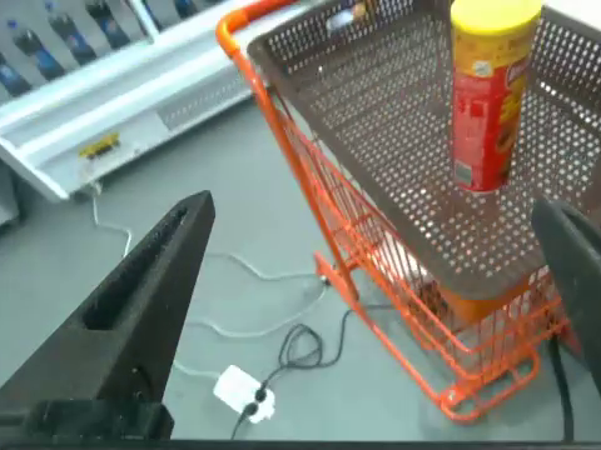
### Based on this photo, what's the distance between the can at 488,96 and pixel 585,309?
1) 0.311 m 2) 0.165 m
1)

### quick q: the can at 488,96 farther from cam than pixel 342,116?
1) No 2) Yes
1)

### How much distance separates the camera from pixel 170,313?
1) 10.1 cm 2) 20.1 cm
1)

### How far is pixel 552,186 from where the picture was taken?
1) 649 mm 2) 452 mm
2)

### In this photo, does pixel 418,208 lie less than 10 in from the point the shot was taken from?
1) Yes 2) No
2)

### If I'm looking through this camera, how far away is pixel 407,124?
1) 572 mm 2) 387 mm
1)

